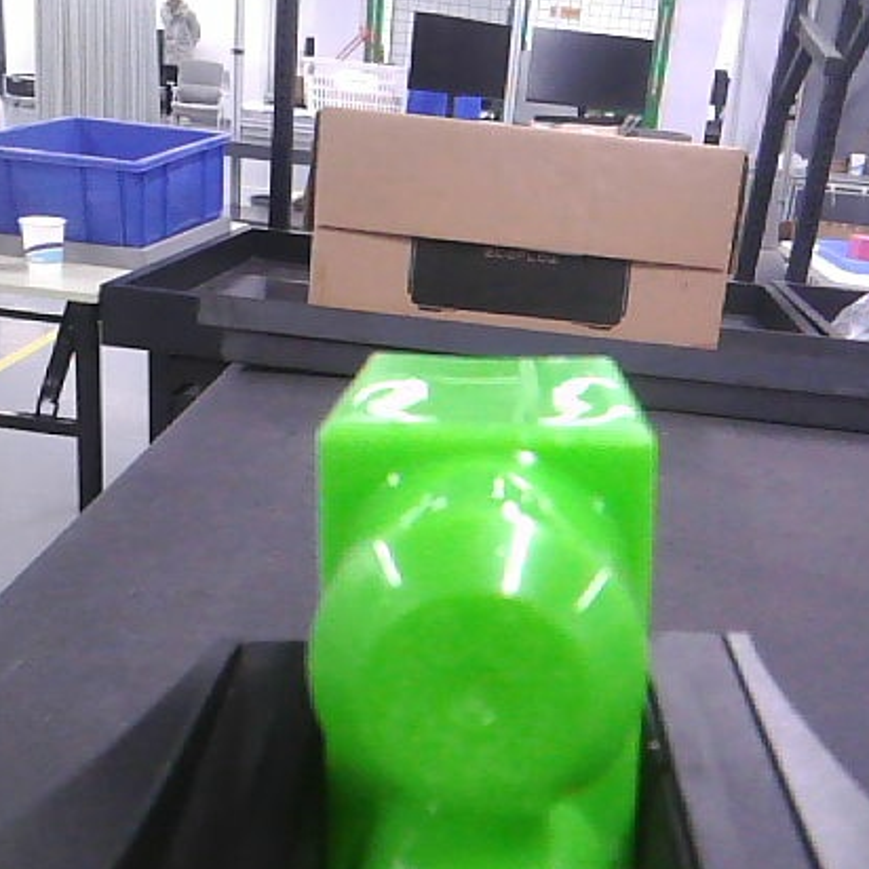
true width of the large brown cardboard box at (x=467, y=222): 206 millimeters
